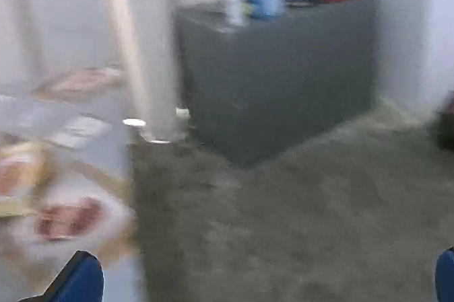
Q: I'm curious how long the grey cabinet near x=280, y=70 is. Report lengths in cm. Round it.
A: 61 centimeters
